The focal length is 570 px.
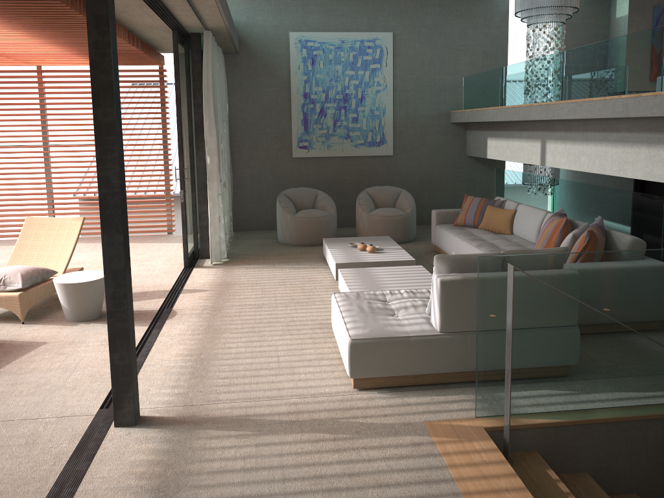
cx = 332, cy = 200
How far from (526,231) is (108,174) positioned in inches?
193

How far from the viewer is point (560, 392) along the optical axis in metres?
3.45

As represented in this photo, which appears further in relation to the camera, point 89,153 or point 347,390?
point 89,153

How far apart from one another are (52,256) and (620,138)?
5888 mm

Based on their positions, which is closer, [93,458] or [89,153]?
[93,458]

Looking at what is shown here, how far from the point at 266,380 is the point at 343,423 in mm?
784

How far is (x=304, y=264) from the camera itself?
7.27 metres

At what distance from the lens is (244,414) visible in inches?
138

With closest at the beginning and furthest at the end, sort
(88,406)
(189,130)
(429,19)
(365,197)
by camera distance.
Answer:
(88,406), (189,130), (365,197), (429,19)

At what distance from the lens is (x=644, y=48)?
509 centimetres

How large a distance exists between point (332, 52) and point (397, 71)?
3.80ft

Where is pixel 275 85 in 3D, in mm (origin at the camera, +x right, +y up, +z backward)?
(-929, 1905, -9493)

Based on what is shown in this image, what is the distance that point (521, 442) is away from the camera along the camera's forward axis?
132 inches

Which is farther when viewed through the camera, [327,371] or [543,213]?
[543,213]

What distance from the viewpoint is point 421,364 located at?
376cm

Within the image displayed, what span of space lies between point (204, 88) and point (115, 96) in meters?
4.04

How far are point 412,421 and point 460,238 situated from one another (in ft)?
12.1

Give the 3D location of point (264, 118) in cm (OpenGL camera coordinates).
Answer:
(-113, 137, -954)

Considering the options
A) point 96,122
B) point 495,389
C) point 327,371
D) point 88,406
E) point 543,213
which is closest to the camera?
point 96,122

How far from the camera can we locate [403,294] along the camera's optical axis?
4.56 metres

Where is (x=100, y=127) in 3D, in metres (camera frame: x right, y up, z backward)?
(-1.27, 0.40, -3.14)

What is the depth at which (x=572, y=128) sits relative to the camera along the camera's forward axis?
648cm

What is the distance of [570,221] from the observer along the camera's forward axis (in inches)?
230
